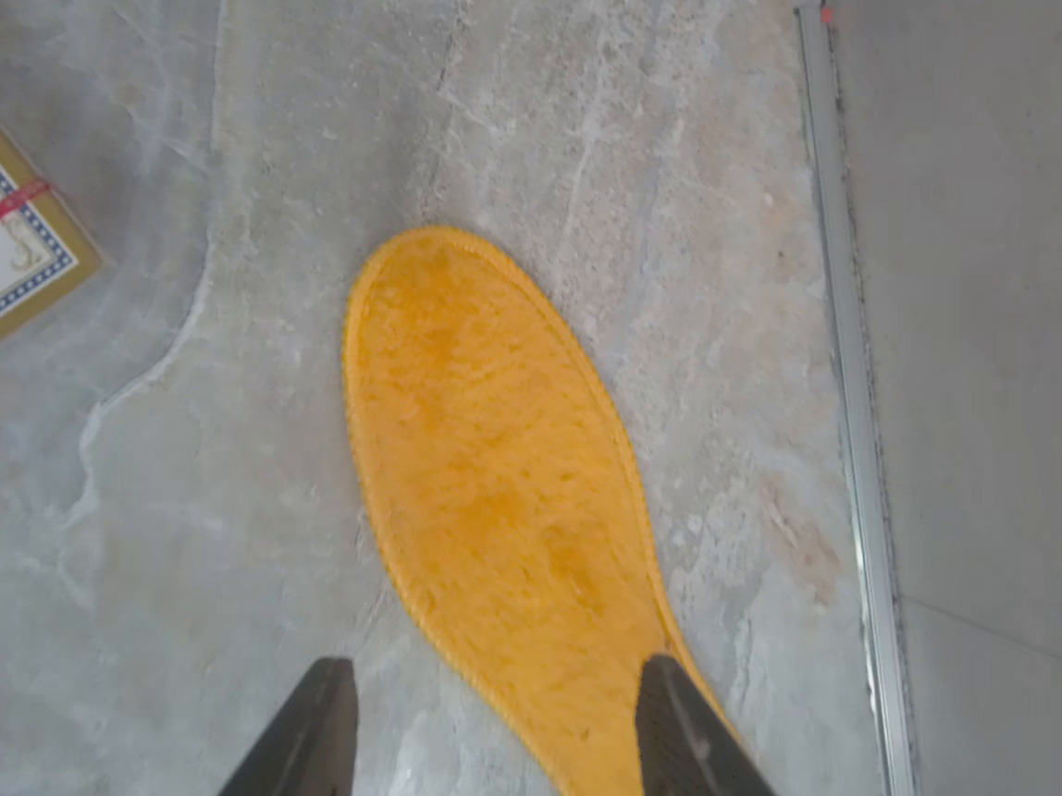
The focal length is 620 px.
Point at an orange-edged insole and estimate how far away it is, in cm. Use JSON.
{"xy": [490, 440], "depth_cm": 18.0}
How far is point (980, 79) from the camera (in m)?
0.22
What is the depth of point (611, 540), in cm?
19.4
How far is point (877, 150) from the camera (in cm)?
25.8
